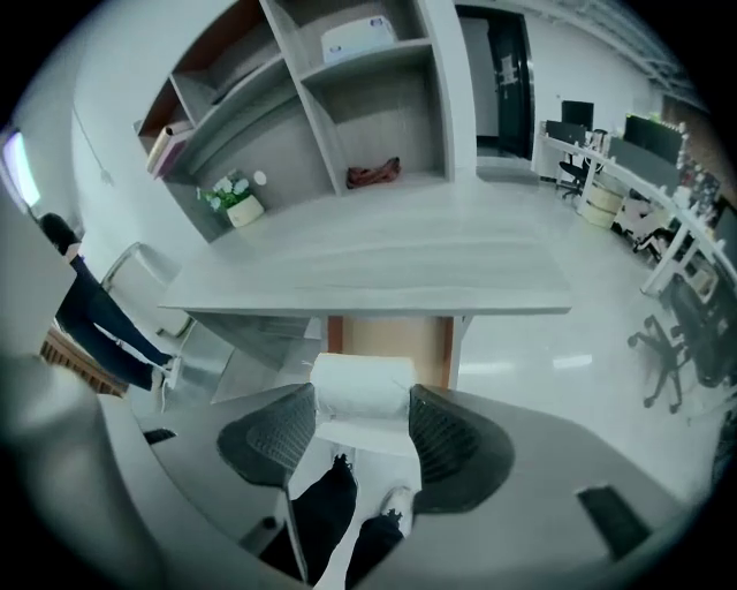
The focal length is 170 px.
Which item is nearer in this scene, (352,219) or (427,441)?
(427,441)

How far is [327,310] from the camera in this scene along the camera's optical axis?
0.19 m

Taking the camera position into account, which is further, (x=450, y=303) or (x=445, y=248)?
(x=445, y=248)

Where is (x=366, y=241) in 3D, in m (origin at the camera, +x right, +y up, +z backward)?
(-0.002, 0.082, -0.247)

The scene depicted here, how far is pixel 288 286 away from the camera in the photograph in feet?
0.73

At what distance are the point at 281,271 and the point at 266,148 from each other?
1.504 feet

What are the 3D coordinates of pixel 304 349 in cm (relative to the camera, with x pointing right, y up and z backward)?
(-43.2, -35.6, -112.0)

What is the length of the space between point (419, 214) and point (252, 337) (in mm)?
956

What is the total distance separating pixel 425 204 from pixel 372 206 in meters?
0.10

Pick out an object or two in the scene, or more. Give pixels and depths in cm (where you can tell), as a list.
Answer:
- white box [359, 35]
- pale tabletop [379, 264]: 21.0 cm
- drawer [386, 335]

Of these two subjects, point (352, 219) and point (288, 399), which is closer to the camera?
point (288, 399)

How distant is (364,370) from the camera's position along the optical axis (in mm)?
111

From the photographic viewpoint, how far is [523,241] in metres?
0.18

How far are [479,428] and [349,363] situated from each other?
0.278 ft

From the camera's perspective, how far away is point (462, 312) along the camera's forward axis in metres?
0.15

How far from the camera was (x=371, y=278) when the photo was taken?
199 millimetres

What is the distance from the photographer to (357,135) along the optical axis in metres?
0.34

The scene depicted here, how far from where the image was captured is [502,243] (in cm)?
18.7
